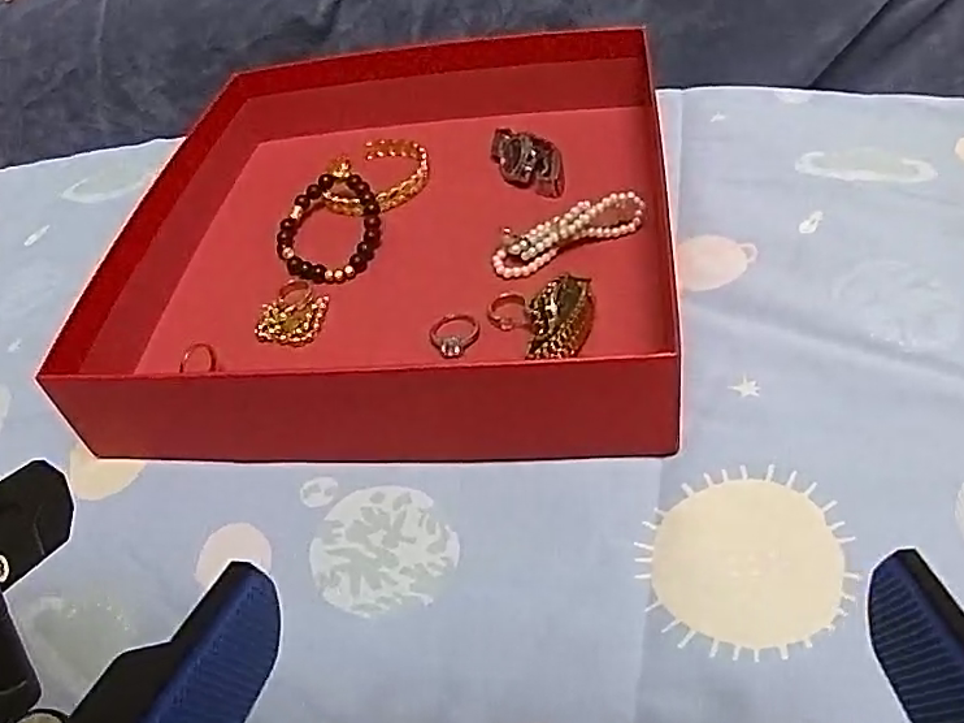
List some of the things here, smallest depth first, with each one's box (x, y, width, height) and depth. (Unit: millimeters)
- silver ring: [429, 313, 52, 46], 323 mm
- red box: [38, 29, 643, 434], 330 mm
- white pearl bracelet: [491, 190, 155, 90], 349 mm

